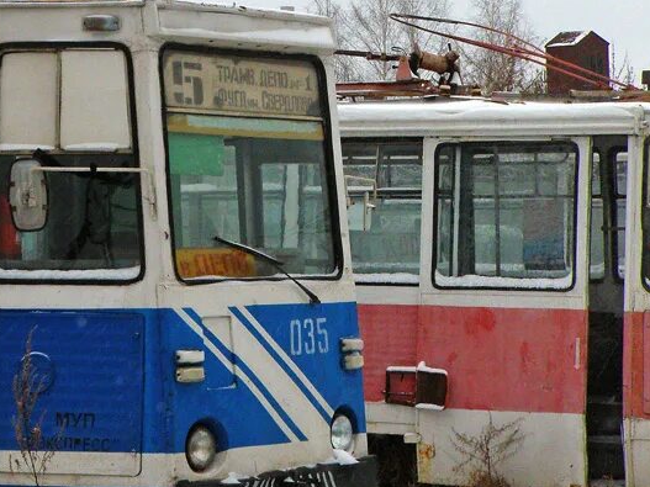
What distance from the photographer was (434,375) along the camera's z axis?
11.7m

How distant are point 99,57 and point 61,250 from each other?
88 cm

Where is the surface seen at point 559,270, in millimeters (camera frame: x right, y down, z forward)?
(1568, 181, 11414)

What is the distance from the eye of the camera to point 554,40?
27.0 meters

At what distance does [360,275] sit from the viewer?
1214 centimetres

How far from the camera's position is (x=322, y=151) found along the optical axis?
8426 mm

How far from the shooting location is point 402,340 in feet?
39.0

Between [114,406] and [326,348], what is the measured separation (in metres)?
1.25

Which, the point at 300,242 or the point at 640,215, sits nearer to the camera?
the point at 300,242

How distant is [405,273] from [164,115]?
14.9 ft

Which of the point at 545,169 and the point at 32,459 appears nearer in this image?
the point at 32,459

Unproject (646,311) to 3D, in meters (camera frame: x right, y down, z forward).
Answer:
(2.12, 0.45, 11.23)

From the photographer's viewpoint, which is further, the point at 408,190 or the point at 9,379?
the point at 408,190

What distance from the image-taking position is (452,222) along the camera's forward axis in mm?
11821

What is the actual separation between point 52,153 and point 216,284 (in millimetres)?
934

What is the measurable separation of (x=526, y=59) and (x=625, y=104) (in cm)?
203

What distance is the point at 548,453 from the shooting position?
11.4 metres

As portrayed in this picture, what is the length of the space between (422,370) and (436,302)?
48 cm

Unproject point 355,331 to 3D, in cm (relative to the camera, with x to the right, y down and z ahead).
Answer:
(15, 43, 848)

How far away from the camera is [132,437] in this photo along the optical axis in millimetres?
7415

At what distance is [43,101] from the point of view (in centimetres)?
767
